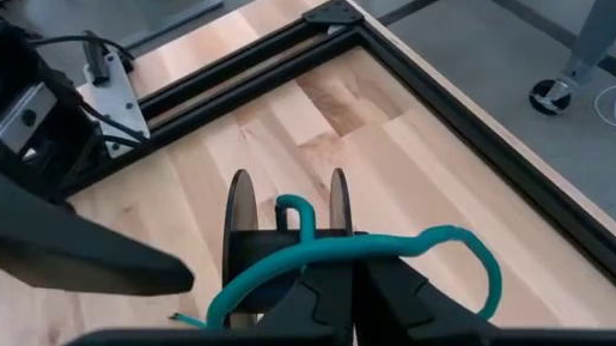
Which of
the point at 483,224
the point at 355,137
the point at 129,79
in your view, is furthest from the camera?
the point at 129,79

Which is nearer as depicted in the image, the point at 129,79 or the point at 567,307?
the point at 567,307

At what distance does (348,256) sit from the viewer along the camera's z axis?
0.086 meters

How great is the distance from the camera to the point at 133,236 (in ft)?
1.320

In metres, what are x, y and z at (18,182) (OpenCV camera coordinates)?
(-0.096, 0.003, 0.127)

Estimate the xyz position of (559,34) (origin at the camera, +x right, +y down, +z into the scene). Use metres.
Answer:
(0.984, -0.543, 1.506)

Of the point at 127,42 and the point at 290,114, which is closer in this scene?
the point at 290,114

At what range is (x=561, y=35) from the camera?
1501mm

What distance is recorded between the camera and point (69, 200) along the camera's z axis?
1.459 ft

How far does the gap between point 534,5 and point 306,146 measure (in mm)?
1671

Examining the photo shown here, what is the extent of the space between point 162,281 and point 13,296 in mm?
407

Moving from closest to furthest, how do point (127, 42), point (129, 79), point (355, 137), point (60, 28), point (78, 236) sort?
point (78, 236), point (355, 137), point (129, 79), point (127, 42), point (60, 28)

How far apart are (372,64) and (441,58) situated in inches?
47.51

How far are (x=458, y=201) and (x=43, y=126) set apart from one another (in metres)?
0.321

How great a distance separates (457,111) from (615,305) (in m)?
0.214

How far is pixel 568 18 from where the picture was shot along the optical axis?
1.547 metres

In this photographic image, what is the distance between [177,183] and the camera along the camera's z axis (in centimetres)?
43.0

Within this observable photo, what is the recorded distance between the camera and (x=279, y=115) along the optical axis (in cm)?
45.9

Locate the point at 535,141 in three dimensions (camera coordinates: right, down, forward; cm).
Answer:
(75.0, -10.2, 126.4)

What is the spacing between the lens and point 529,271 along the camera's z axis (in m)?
0.311

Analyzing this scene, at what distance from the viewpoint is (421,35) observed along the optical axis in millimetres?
1642

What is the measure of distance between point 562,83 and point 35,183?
56.33 inches

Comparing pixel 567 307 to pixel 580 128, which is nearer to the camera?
pixel 567 307
